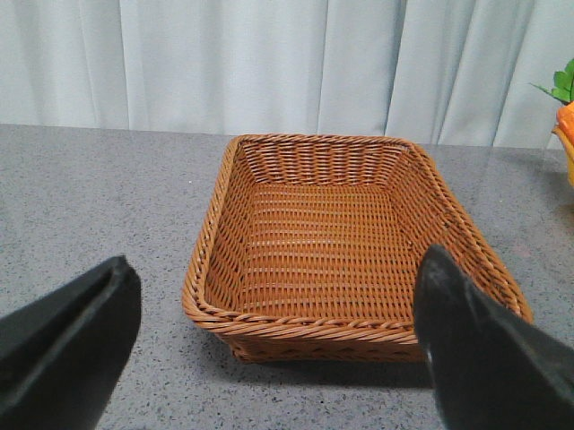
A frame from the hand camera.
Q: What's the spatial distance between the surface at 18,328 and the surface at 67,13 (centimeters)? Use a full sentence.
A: Between the surface at 18,328 and the surface at 67,13, the distance is 71.1 cm.
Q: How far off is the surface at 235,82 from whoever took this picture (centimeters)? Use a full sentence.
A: The camera sees the surface at 235,82 at a depth of 70.8 cm.
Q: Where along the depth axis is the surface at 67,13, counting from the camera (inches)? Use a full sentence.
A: In camera coordinates, the surface at 67,13 has a depth of 25.7 in.
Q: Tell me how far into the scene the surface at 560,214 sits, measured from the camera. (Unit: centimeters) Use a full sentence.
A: The distance from the camera to the surface at 560,214 is 56.6 cm.
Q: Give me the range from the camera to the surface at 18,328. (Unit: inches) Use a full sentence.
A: The surface at 18,328 is at a depth of 2.7 in.
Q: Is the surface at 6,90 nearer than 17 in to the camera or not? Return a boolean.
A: false
